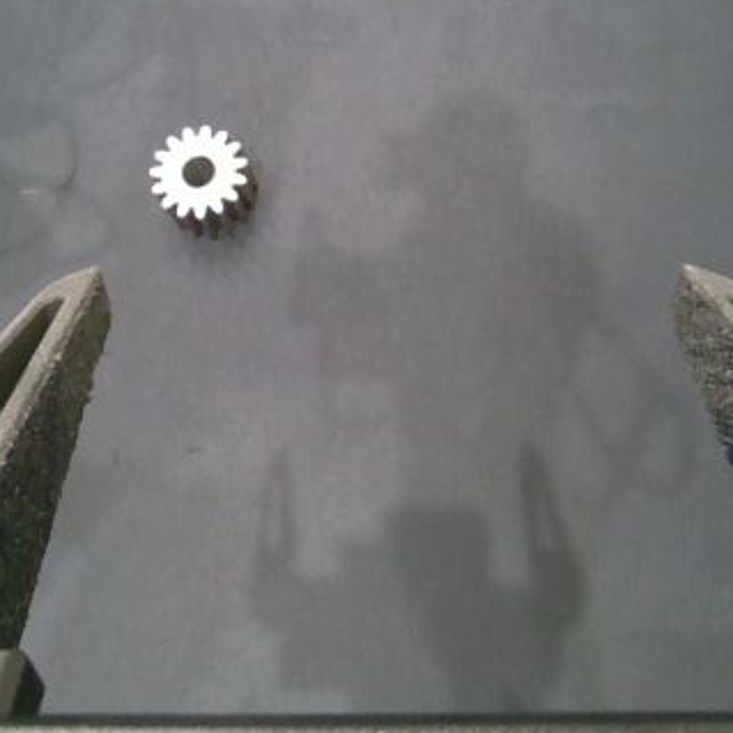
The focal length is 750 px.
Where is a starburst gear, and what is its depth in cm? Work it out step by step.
Location: (205, 187)
Endpoints: (175, 136), (233, 224)
Apparent size = sqrt((233 - 175)^2 + (224 - 136)^2) = 105 px
Physical size ≈ 4.5 cm
Distance from the camera = focal length * physical size / apparent size = 750 * 4.5 / 105 = 32.1 cm
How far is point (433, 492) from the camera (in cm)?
30.5
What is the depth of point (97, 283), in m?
0.12
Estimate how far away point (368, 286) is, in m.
0.33
